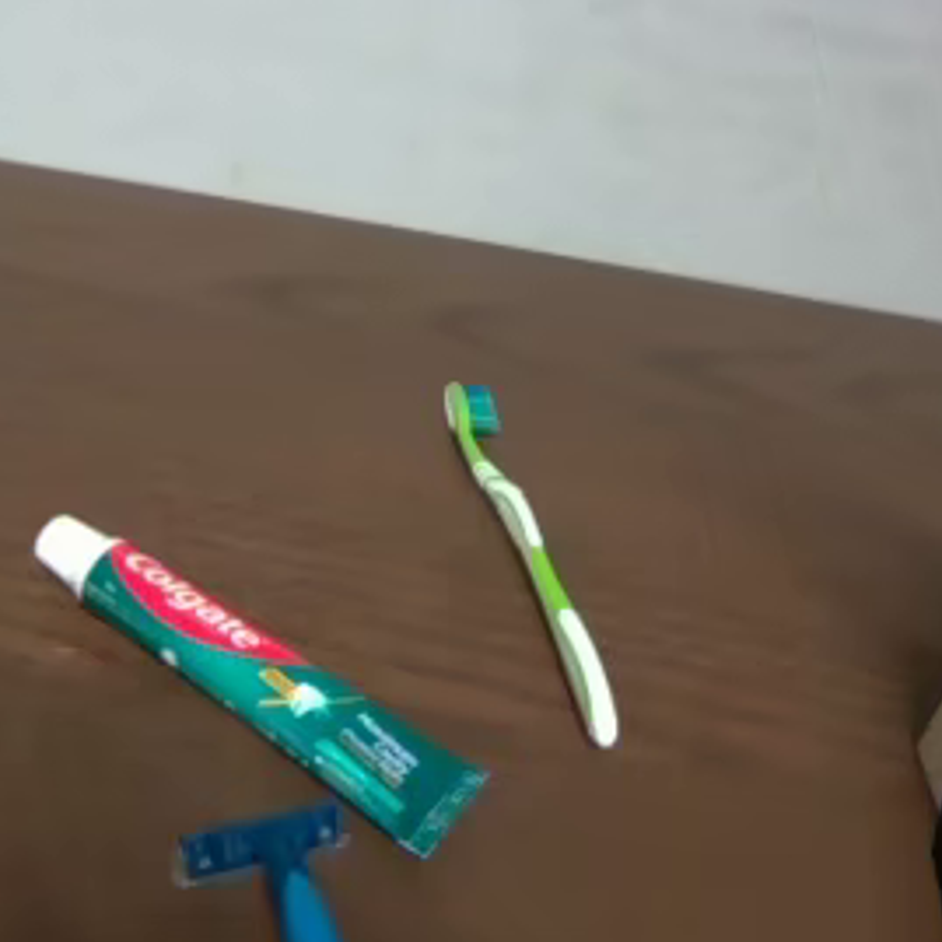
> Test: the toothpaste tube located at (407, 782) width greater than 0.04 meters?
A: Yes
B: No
B
